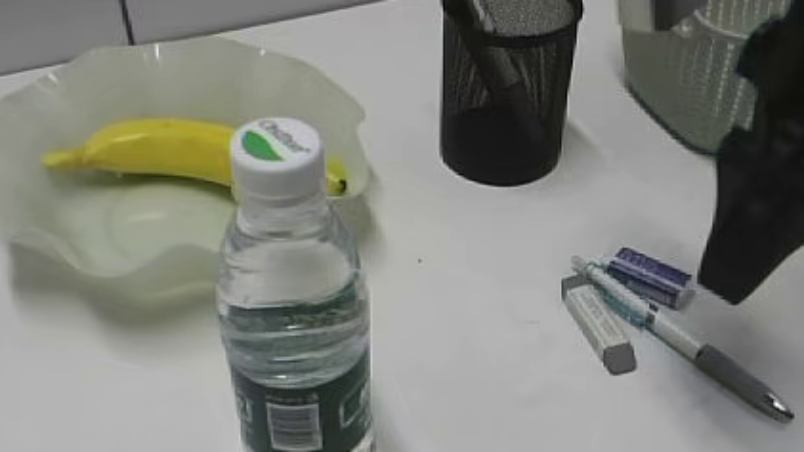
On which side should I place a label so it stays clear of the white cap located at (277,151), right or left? Right.
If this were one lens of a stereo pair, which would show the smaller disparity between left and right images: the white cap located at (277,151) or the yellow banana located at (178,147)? The yellow banana.
